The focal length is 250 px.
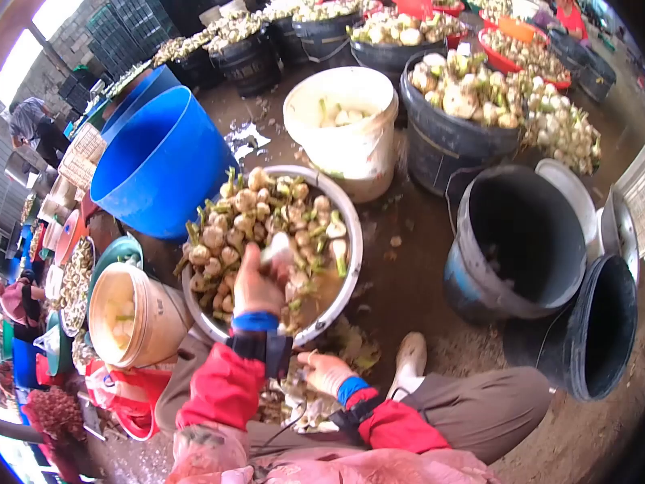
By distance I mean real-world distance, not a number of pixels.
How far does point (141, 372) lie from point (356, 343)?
0.61m

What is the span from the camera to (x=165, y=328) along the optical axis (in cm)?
54.7

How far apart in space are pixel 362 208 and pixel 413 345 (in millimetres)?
487

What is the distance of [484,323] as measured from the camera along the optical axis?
59.0 centimetres

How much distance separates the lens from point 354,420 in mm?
350

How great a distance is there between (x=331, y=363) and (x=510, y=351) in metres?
0.52

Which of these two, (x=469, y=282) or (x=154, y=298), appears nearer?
(x=469, y=282)

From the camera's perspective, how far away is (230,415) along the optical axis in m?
0.26

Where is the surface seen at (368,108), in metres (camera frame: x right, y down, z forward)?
(0.169, -0.471, 0.778)

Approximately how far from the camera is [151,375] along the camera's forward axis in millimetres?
480

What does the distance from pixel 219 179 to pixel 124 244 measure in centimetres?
65.8

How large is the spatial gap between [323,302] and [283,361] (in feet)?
1.04

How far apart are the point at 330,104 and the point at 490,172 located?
0.57m

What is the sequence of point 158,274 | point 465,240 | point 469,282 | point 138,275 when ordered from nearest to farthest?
point 465,240 → point 469,282 → point 138,275 → point 158,274

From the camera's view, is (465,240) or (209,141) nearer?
(465,240)

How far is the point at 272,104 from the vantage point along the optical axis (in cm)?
114.8

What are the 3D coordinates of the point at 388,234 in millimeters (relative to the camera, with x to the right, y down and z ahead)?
(215, -24, 795)

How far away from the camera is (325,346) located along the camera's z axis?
2.090ft

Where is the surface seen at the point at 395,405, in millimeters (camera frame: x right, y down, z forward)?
(125, 274, 335)

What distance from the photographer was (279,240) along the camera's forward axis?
41.9 centimetres

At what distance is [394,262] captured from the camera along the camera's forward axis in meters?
0.75

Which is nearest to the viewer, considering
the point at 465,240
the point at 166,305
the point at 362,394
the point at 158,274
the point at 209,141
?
the point at 362,394

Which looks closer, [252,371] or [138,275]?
[252,371]
